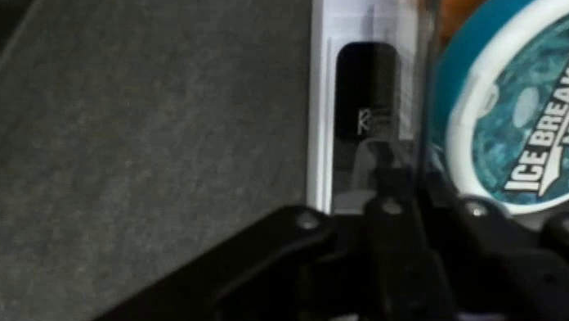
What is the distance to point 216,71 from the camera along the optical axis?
0.208 meters

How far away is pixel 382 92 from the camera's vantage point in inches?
8.71

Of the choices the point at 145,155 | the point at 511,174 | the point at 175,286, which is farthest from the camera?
the point at 145,155

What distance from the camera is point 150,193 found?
21.1 cm

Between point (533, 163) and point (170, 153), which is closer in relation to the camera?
point (533, 163)

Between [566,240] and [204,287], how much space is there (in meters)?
0.070

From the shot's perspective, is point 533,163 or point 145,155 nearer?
point 533,163

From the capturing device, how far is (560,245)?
11.6cm

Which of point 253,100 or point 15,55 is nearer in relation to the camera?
point 15,55

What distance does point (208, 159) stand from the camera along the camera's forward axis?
21.5 cm

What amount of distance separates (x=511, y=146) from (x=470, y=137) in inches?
0.70

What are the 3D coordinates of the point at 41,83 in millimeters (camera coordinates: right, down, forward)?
(-77, -25, 190)

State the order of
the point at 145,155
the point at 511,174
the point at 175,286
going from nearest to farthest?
1. the point at 175,286
2. the point at 511,174
3. the point at 145,155

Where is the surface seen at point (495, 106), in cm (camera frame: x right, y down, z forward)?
(6.0, -1.5, 16.9)

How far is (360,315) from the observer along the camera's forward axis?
12.5 centimetres

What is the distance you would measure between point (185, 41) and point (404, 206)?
10.7cm

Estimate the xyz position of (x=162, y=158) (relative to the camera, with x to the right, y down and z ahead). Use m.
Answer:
(-0.042, -0.001, 0.209)

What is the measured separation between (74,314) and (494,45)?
0.163 m

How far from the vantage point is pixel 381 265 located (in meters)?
0.100

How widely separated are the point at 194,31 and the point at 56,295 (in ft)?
0.331

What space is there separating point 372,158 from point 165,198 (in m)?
0.084

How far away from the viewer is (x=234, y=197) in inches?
8.74

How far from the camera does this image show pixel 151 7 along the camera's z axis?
0.641 feet
